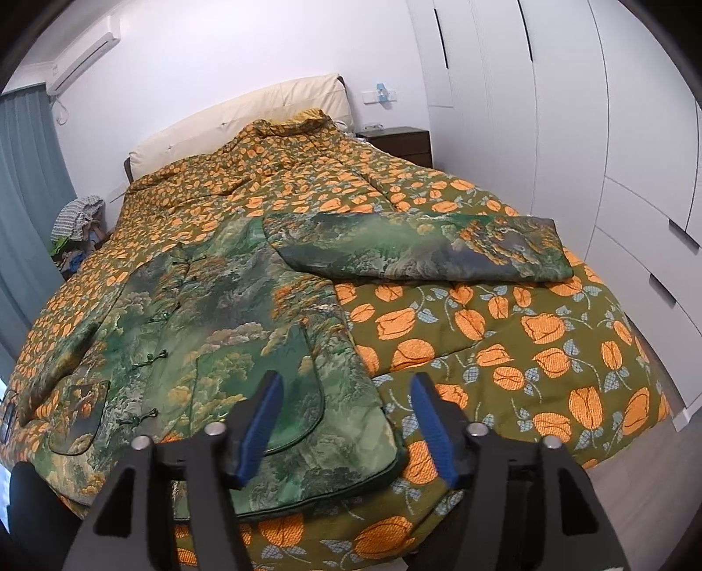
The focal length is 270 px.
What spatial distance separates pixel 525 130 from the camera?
85.4cm

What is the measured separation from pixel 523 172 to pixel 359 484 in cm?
144.5

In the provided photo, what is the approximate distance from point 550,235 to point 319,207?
48.0 cm

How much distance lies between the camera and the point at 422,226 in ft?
1.23

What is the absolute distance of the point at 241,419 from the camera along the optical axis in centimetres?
7.8

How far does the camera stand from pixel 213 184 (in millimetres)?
1179

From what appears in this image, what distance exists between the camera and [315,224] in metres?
0.45

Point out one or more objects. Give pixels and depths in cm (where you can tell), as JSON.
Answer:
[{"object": "green landscape-print jacket", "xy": [228, 334], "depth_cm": 30.5}, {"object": "white wardrobe doors", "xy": [571, 110]}, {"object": "bed", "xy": [505, 352], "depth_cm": 22.9}]

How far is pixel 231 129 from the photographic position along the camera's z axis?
1.38 metres

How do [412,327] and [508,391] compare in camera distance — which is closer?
[508,391]

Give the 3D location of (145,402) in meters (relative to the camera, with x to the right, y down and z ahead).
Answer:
(-0.248, 0.122, 0.249)

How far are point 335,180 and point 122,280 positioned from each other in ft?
2.34

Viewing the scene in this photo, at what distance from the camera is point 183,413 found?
22.7cm

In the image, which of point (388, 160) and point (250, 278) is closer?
point (250, 278)

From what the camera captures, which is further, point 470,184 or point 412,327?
point 470,184

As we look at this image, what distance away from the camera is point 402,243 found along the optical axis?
36.0 centimetres

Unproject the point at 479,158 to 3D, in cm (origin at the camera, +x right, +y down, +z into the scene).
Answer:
(82.0, -88.3, 133.0)

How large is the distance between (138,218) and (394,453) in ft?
5.86
